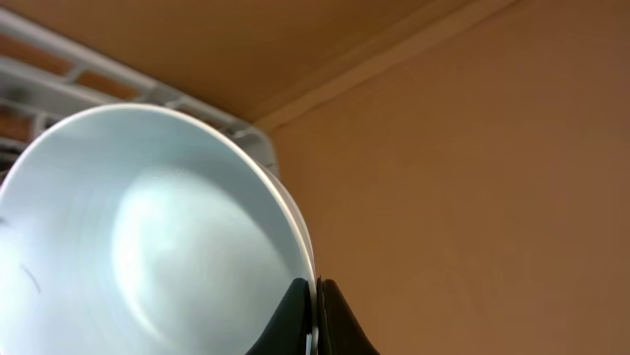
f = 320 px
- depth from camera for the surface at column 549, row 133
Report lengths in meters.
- approx. 0.336 meters
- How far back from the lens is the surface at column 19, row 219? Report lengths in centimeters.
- approx. 11.9 centimeters
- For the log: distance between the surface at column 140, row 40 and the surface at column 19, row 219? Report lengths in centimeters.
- approx. 30.3 centimeters
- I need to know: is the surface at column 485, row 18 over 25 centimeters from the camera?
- yes
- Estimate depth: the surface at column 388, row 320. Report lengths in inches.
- approx. 14.7 inches
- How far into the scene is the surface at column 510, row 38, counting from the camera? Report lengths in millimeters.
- approx. 378 millimeters
